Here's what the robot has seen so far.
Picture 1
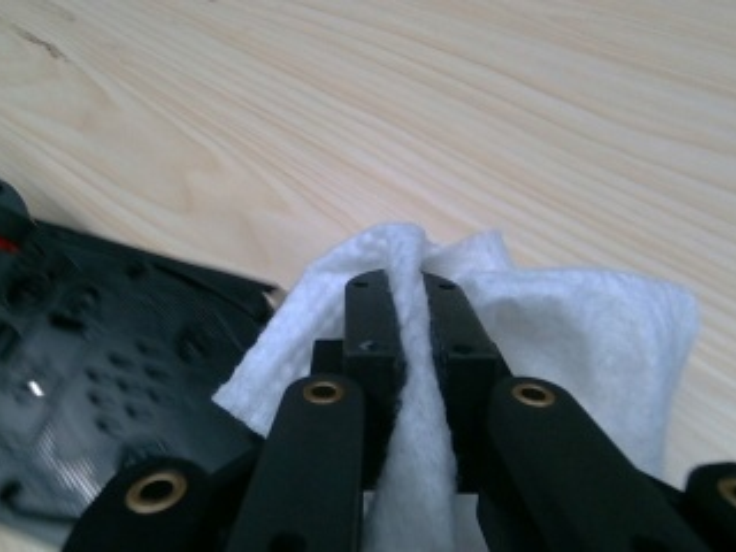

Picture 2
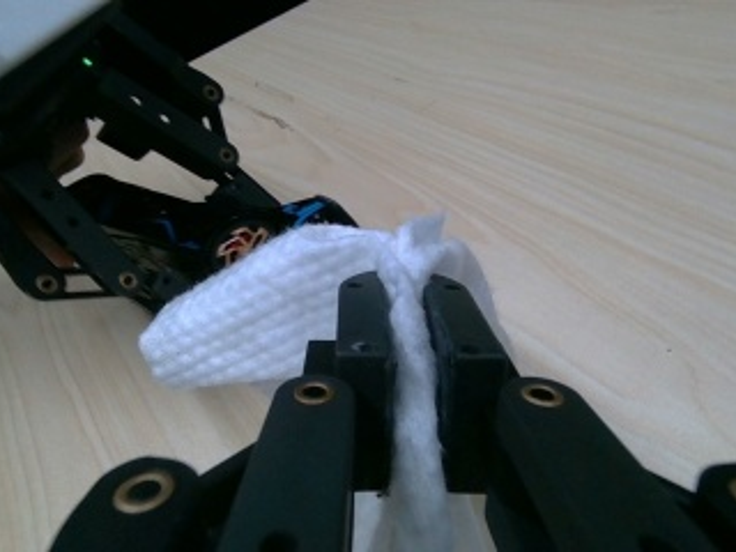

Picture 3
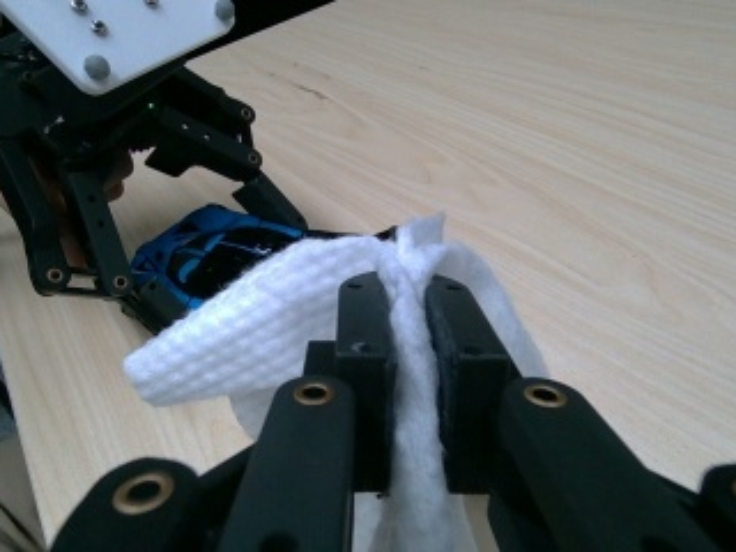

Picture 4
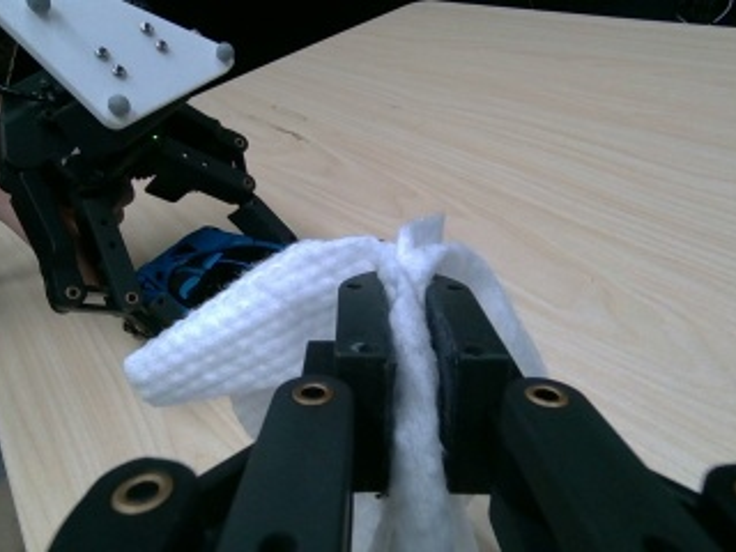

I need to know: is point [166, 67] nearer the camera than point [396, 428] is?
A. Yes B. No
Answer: B
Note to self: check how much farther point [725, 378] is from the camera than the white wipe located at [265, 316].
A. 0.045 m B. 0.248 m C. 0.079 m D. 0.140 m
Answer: C
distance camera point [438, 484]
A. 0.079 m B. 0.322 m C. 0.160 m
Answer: A
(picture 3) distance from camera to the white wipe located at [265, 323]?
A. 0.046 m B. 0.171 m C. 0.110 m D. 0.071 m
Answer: C
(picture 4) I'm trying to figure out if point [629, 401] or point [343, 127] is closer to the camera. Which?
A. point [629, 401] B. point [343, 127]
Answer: A
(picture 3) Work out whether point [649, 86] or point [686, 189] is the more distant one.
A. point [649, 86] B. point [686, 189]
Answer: A
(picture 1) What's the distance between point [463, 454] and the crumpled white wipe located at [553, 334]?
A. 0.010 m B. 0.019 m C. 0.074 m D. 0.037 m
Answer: D
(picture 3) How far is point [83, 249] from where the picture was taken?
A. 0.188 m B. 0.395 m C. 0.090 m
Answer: A
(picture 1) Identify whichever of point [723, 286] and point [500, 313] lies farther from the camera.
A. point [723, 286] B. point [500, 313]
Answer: A
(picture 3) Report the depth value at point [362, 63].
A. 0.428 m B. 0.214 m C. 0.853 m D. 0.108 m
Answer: A
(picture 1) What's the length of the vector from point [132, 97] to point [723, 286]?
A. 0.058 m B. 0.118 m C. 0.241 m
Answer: C
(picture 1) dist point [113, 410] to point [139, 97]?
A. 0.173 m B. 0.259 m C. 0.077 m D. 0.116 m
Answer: A
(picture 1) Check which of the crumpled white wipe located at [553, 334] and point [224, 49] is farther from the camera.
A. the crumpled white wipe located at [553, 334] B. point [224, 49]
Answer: B
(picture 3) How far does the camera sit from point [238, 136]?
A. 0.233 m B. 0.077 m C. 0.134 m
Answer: A
